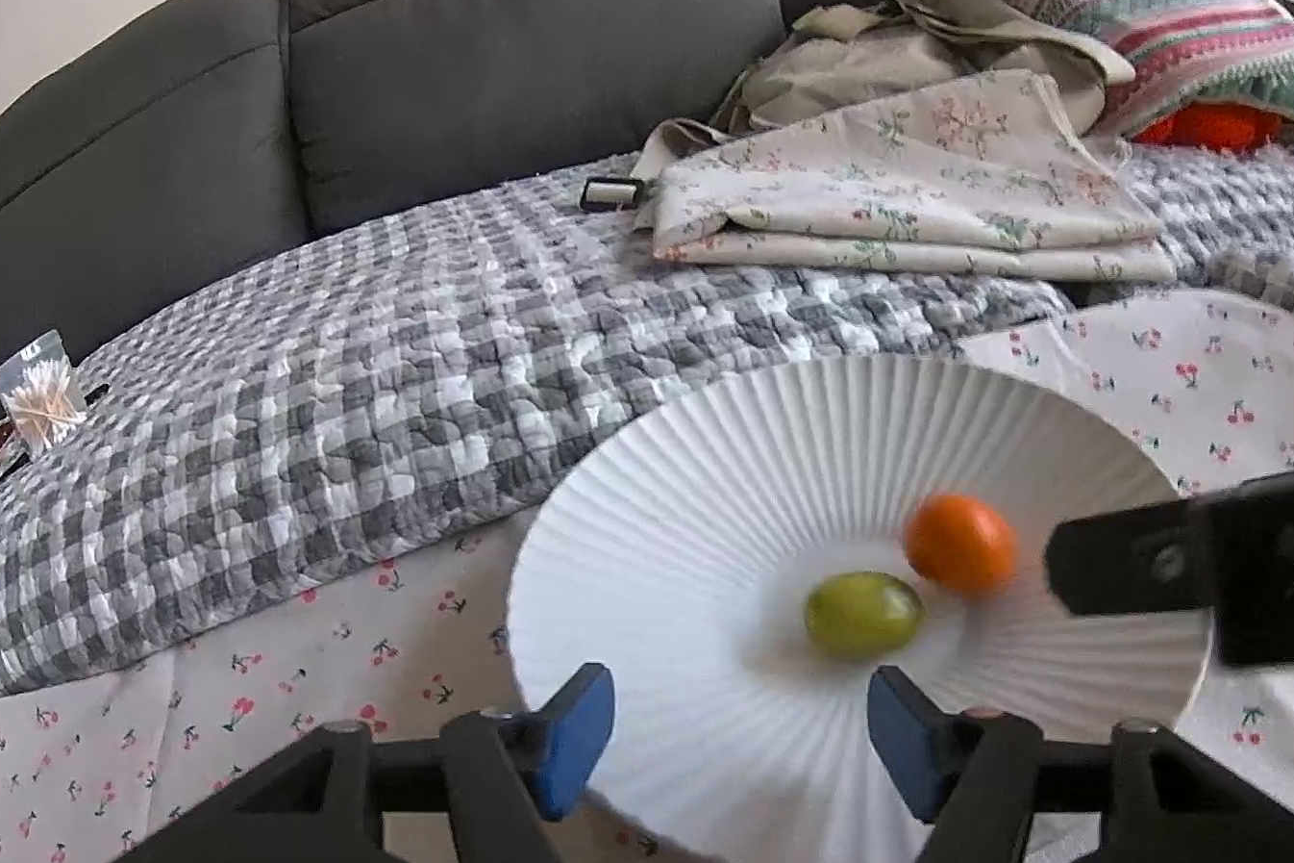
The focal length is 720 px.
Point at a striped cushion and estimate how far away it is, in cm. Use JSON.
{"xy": [1198, 31], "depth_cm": 40.4}
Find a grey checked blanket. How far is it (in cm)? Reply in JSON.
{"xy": [397, 383], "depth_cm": 30.4}
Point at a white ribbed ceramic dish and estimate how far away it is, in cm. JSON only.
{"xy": [675, 561], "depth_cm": 24.4}
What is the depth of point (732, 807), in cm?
15.8
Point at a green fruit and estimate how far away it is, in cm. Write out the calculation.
Pixel: (856, 613)
Edges: (805, 623), (923, 606)
Size in the image = sqrt((923 - 805)**2 + (623 - 606)**2) = 119 px
Physical size ~ 3.7 cm
Distance from the camera = focal length * physical size / size in the image = 720 * 3.7 / 119 = 22.4 cm
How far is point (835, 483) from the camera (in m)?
0.27
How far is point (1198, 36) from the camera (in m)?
0.40
